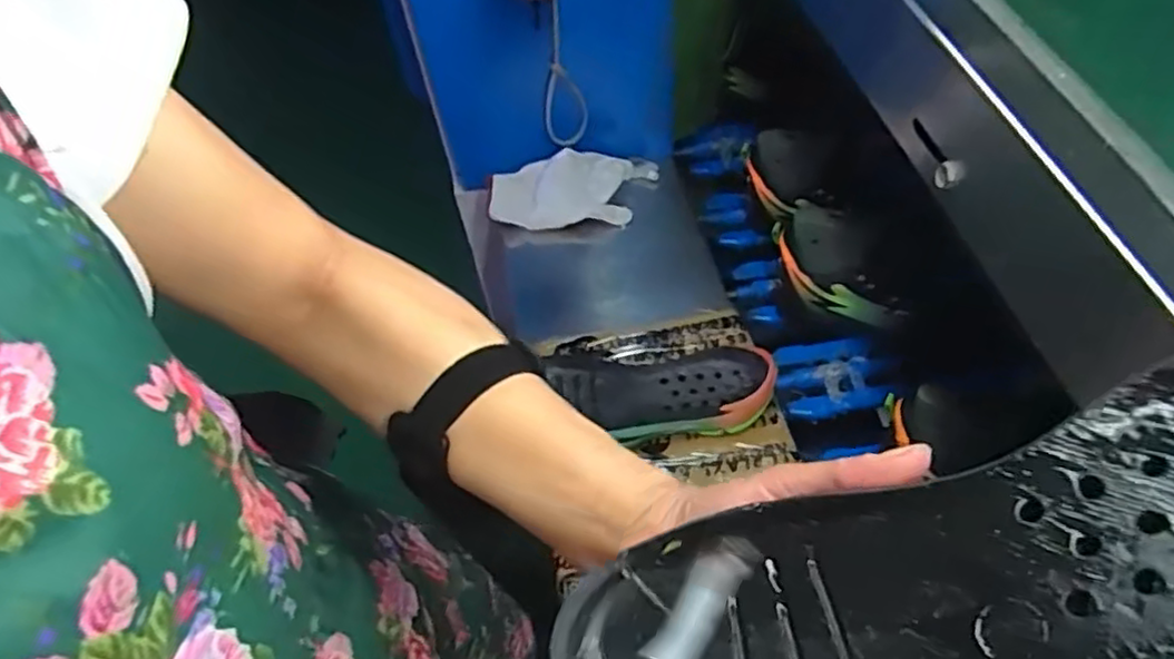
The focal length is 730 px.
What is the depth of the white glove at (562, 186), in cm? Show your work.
Endpoints: (489, 192), (658, 180)
True size ≈ 20.9 cm
Size in pixels = √((658 − 489)² + (192 − 180)²) = 169 px
Depth = focal length × true size ÷ size in pixels = 730 × 20.9 ÷ 169 = 90.3 cm
